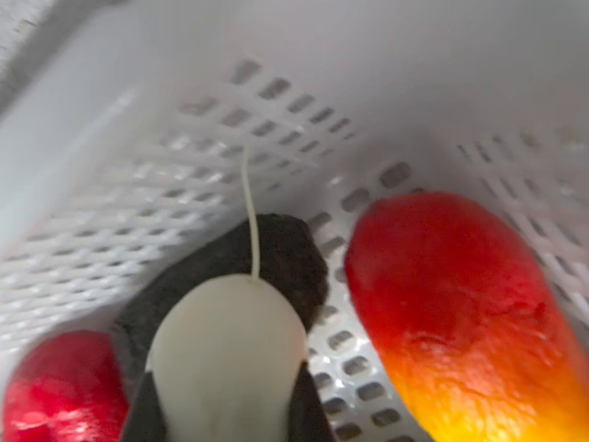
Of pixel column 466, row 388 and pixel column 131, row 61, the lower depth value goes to pixel column 131, row 61.
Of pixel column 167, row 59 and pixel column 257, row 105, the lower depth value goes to pixel column 167, row 59.
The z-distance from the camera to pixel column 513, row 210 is 5.1 in.
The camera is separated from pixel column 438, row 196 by 5.0 in.
